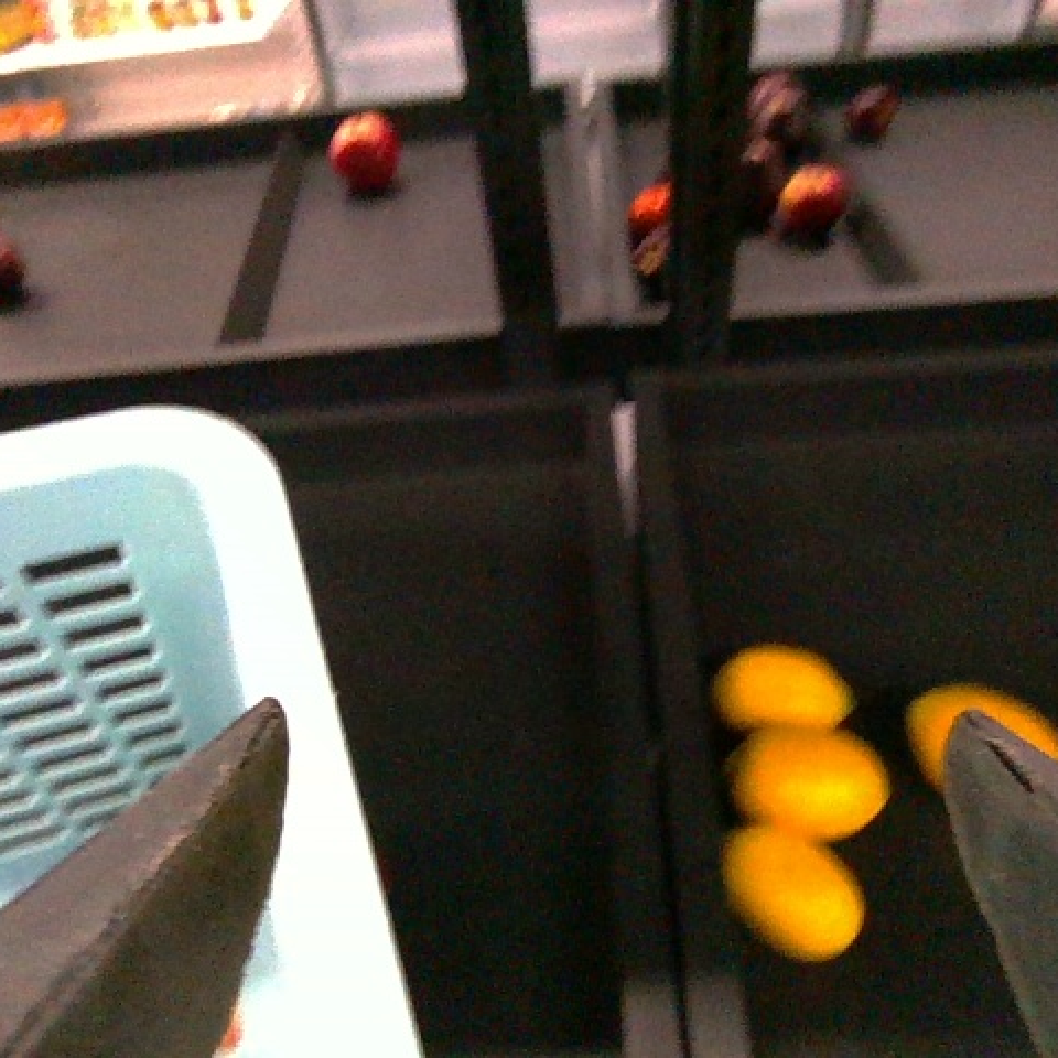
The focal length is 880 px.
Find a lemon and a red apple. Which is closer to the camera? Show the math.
Lemon: at (768, 684), depth ≈ 55.1 cm
Red apple: at (364, 144), depth ≈ 122.0 cm
Depths: 55.1 < 122.0
Closer: lemon
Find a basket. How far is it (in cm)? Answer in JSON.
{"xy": [71, 596], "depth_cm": 23.8}
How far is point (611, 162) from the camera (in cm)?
110.2
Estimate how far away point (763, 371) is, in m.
0.753
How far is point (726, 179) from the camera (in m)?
0.670
